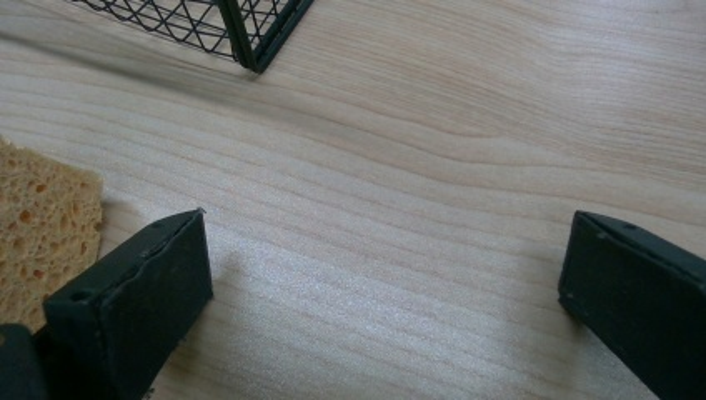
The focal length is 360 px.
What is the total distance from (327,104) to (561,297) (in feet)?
0.301

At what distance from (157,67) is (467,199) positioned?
0.120m

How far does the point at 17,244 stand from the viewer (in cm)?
7.8

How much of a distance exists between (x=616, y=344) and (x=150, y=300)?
3.48 inches

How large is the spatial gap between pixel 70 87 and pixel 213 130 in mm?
59

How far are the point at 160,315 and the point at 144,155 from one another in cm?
7.0

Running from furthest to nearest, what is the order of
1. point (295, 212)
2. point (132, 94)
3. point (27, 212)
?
1. point (132, 94)
2. point (295, 212)
3. point (27, 212)

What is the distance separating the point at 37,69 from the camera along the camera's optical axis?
134 millimetres

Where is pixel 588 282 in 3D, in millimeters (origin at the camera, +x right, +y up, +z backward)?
(50, -18, -76)

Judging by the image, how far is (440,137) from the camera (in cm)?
11.8

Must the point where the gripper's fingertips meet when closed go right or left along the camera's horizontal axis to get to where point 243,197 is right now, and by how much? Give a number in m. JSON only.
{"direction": "left", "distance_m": 0.042}

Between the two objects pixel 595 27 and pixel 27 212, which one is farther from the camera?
pixel 595 27

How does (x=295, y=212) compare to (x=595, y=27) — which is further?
(x=595, y=27)

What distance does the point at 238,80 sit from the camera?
13.0 cm

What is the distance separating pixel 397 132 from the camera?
0.120 meters

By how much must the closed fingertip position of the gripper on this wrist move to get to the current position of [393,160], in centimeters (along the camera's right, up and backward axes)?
(0.4, 1.9, -0.2)

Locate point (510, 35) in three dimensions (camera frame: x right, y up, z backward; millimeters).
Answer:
(61, 64, -140)

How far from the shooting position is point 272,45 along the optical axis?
135 mm

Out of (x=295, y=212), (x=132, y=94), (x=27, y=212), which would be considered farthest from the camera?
(x=132, y=94)

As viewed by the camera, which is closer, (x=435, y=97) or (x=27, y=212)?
(x=27, y=212)

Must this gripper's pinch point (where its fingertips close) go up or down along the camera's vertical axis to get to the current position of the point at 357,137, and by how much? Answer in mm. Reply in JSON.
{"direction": "up", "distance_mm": 27}

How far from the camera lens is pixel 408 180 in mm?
111

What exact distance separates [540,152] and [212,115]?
10.9cm

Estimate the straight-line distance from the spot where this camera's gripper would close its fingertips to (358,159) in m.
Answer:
0.021

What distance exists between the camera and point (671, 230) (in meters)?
0.103

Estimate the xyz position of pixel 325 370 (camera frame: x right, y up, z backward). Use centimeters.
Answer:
(-0.7, -4.2, -8.8)

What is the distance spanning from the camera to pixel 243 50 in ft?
0.394
